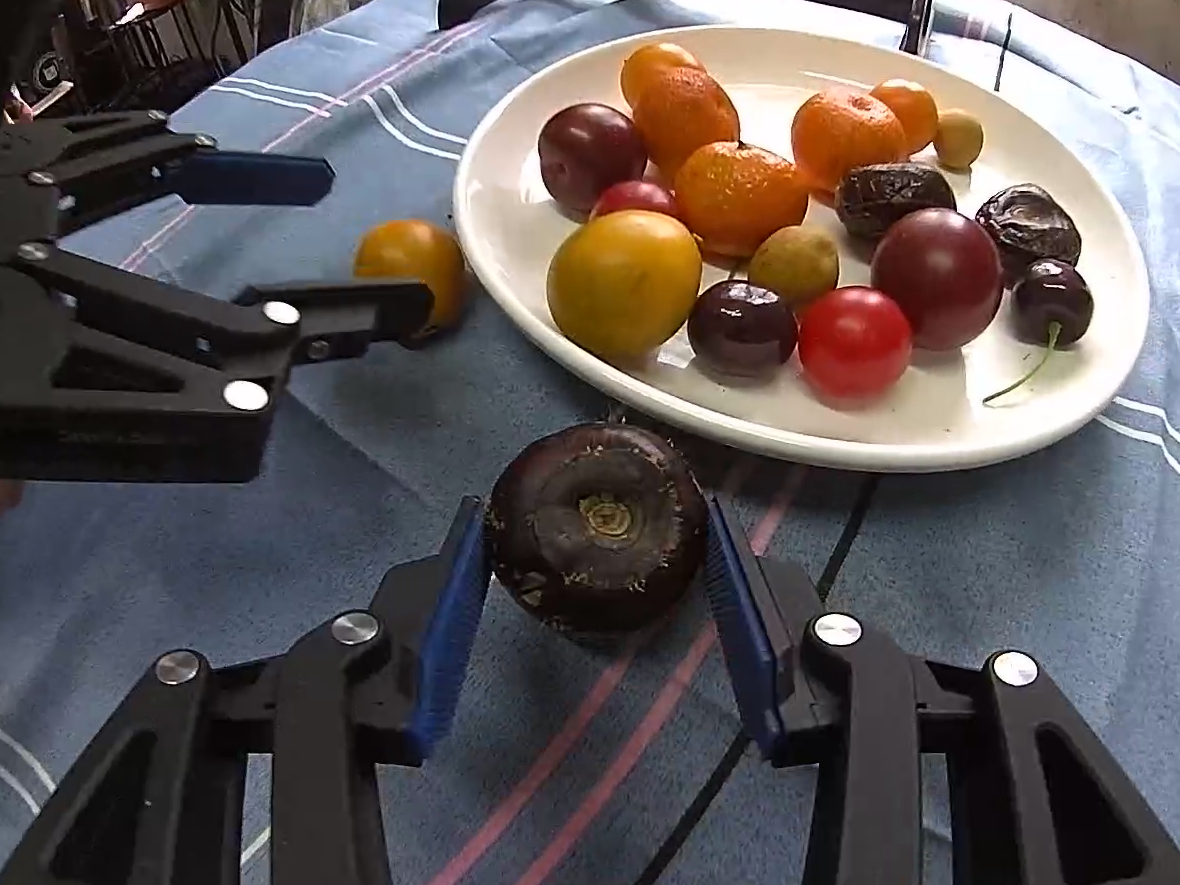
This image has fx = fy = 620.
Please identify which of the orange near (x=736, y=192) and the plate near (x=931, y=423) is nearest the camera.
Answer: plate
Is it the dark round fruit near (x=597, y=513) or the cherry tomato near (x=853, y=332) that's farther from the camera?
Answer: cherry tomato
Can you estimate how far the orange near (x=736, y=192) is from the plate near (x=931, y=423) in cm? Digits only.
Answer: 8.9
For a two-finger grasp, how wide is the dark round fruit near (x=597, y=513) in cm? Digits only.
Answer: 4.2
Quick check: how far is the cherry tomato near (x=853, y=332) from the dark round fruit near (x=597, y=513) in cm? Digits only.
Answer: 8.0
